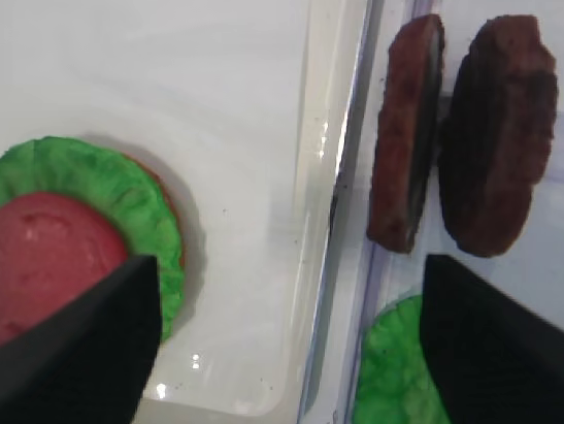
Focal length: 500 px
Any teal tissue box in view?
No.
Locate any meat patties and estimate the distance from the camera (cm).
(x=461, y=138), 20.2 cm
